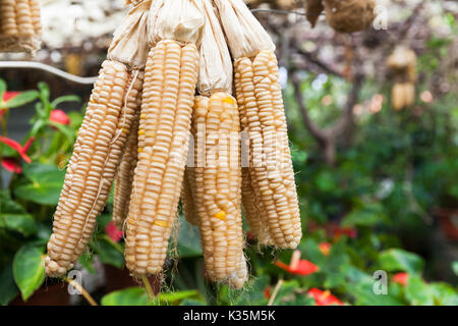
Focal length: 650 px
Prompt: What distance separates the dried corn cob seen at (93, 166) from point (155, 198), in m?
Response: About 0.054 metres.

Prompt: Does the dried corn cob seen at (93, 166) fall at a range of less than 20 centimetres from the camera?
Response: Nope.

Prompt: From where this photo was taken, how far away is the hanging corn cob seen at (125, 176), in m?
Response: About 0.516 metres.

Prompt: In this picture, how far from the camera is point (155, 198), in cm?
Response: About 47.8 centimetres.

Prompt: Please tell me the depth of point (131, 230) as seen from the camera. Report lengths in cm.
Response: About 48.0 centimetres.

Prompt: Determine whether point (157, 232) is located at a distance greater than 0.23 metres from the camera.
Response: Yep.

